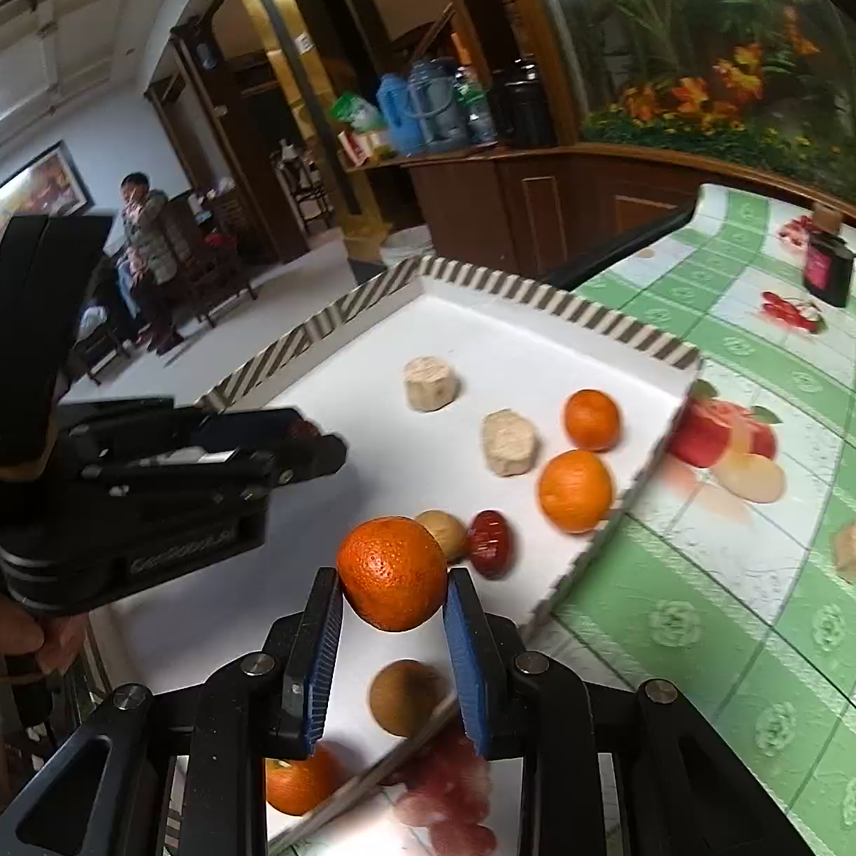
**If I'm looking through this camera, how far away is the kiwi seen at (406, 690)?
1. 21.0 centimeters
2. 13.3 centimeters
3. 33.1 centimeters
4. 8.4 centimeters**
2

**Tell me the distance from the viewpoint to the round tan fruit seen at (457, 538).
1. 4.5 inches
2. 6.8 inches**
2

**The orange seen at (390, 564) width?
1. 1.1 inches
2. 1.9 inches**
1

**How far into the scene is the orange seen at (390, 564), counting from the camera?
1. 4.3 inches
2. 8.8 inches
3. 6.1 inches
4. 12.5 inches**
1

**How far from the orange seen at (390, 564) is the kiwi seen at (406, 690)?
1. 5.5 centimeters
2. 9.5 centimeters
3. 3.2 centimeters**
1

